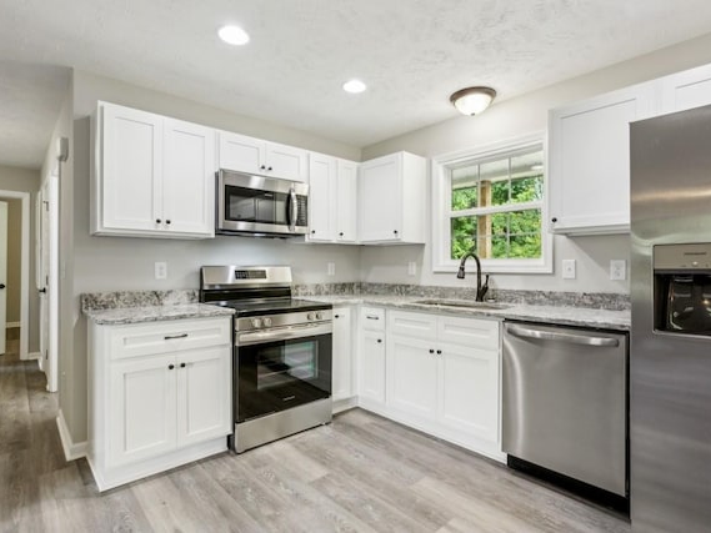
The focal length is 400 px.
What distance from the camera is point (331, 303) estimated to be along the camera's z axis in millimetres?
3082

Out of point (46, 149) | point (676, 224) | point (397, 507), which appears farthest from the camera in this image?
point (46, 149)

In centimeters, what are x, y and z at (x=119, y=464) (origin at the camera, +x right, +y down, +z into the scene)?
(-128, 108, 215)

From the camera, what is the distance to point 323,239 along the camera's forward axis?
3525mm

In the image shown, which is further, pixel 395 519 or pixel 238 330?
pixel 238 330

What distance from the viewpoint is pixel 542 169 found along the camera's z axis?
298 centimetres

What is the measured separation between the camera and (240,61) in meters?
2.46

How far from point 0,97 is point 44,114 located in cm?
33

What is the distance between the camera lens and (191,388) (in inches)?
94.4

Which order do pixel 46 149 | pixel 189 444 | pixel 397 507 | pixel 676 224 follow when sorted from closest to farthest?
pixel 676 224, pixel 397 507, pixel 189 444, pixel 46 149

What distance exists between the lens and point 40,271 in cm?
456

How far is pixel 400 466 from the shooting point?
2.40 meters

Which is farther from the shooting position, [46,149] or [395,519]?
[46,149]

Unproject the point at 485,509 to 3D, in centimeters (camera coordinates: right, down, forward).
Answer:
(65, 121, 198)

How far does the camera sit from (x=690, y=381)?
157cm

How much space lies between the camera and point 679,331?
162 centimetres

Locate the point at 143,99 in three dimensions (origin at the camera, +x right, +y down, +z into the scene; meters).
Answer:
(-1.50, -1.18, 2.79)

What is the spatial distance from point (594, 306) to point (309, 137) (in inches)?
110

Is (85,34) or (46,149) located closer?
(85,34)

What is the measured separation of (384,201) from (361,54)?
54.7 inches

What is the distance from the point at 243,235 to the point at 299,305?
744mm

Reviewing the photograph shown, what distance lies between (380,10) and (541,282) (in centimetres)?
204

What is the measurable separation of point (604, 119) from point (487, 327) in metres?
1.36
